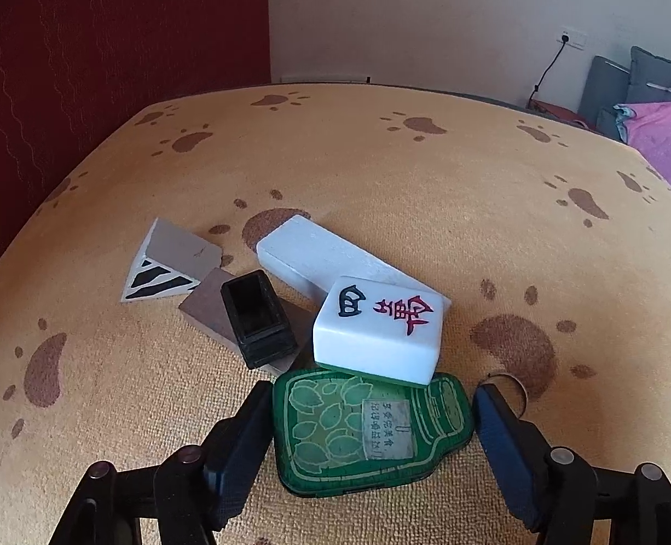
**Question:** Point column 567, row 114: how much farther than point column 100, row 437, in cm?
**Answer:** Subtracting the depth of point column 100, row 437 from that of point column 567, row 114 gives 104.3 centimeters.

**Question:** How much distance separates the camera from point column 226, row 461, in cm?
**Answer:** Point column 226, row 461 has a depth from the camera of 7.0 centimeters.

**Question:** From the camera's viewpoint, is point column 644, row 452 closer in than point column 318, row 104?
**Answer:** Yes

